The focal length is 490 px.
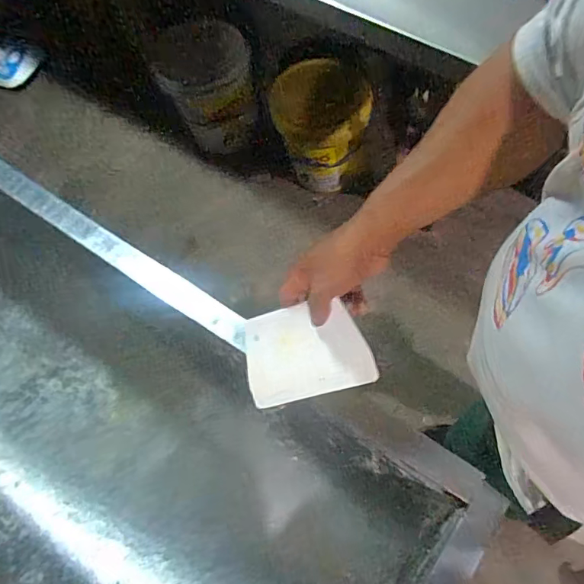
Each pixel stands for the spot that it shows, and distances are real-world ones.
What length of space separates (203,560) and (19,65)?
199.3cm

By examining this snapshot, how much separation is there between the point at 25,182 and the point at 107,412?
41.5 cm

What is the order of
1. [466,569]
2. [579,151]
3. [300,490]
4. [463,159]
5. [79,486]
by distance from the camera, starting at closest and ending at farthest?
[579,151]
[463,159]
[466,569]
[300,490]
[79,486]

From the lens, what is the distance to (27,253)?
1048 millimetres

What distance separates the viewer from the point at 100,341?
3.203 feet

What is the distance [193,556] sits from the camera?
80.8cm

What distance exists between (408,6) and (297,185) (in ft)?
2.602

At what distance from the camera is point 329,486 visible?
0.780 meters

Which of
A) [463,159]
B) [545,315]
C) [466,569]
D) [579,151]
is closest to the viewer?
[579,151]

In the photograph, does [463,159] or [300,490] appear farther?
[300,490]

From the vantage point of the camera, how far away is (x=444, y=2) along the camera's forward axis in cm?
80.2

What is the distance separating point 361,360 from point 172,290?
11.56 inches

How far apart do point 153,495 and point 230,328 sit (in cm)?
39.9

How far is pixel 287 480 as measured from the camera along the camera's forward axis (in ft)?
2.623

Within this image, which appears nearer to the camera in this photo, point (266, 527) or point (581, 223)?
point (581, 223)

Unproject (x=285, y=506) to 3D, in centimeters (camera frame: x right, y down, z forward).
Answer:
(-0.4, 35.1, 79.7)

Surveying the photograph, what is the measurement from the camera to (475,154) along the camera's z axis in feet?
1.386

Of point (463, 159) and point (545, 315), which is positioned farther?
point (463, 159)

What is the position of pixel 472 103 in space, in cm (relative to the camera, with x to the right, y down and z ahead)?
(16.7, -17.1, 42.5)

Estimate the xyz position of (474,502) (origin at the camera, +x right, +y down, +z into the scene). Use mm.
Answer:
(207, 237, 518)

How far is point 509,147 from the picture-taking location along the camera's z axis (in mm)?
413

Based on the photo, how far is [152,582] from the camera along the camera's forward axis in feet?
2.590

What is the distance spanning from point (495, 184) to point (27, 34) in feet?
6.831
